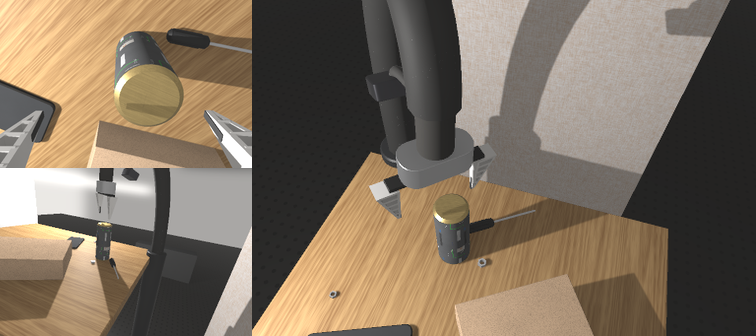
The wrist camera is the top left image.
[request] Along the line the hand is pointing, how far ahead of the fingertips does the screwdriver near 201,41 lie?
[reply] Projected onto the approach axis, the distance from the fingertips to the screwdriver near 201,41 comes to 0.137 m.
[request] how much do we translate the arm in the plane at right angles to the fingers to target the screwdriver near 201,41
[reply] To point right at the screwdriver near 201,41, I need to shift 0.100 m right and 0.012 m up.
